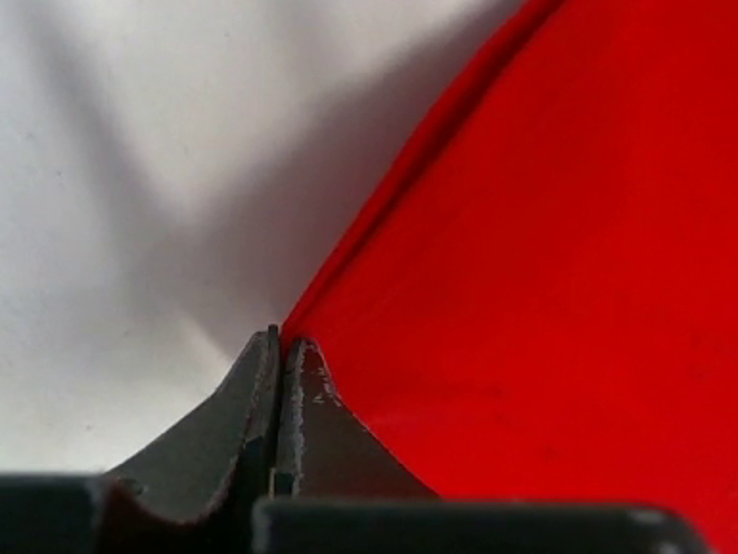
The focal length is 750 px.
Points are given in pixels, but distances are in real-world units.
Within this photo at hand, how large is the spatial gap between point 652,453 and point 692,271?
11.1 centimetres

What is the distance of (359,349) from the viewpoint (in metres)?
0.235

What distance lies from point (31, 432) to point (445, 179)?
0.442 feet

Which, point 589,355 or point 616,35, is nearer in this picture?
point 616,35

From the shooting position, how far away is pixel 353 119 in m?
0.188

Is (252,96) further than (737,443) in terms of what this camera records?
No

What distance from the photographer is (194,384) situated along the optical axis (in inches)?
8.60

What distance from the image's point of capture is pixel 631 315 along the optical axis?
0.930ft

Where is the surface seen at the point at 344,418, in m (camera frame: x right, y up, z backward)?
(-0.003, -0.019, -0.099)

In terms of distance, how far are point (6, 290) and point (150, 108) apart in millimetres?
57

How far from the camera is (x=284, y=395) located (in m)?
0.112

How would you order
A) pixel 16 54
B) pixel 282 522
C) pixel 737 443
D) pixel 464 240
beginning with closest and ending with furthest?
pixel 282 522
pixel 16 54
pixel 464 240
pixel 737 443

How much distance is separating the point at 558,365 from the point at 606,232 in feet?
0.193

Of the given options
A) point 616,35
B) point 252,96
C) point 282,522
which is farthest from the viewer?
point 616,35

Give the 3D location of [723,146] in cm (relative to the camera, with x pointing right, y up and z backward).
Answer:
(11.3, 4.2, -24.7)

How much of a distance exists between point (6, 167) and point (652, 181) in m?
0.188

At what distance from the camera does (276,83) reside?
17.3cm

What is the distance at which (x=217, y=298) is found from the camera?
20.3cm

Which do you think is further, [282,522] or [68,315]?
[68,315]

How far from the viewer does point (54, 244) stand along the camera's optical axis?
6.83 inches

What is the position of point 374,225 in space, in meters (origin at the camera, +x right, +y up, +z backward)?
(0.001, 0.015, -0.211)

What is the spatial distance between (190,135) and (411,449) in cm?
14.9

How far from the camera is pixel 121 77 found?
0.516 feet
